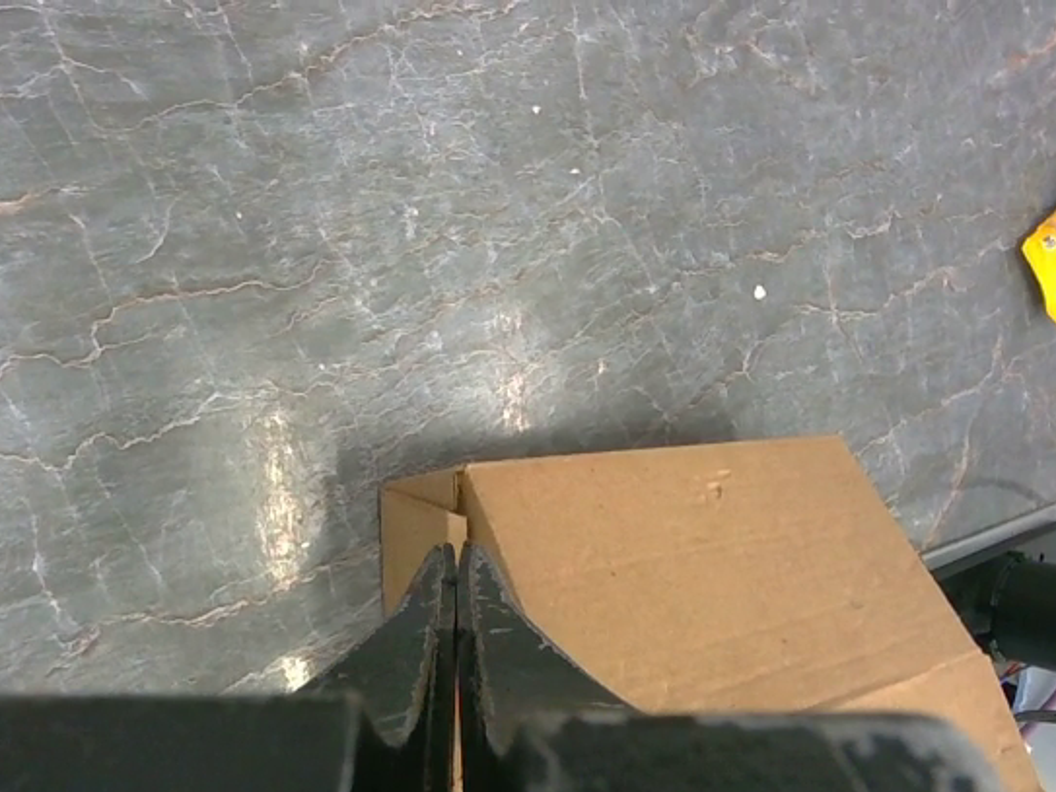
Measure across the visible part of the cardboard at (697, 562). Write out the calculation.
Physical span: about 20.1 cm
Endpoints: (395, 483), (967, 634)
Apparent span = sqrt((967 - 395)^2 + (634 - 483)^2) = 592 px
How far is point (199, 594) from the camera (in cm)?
22.6
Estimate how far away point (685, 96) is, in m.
0.307
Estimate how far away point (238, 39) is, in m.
0.216
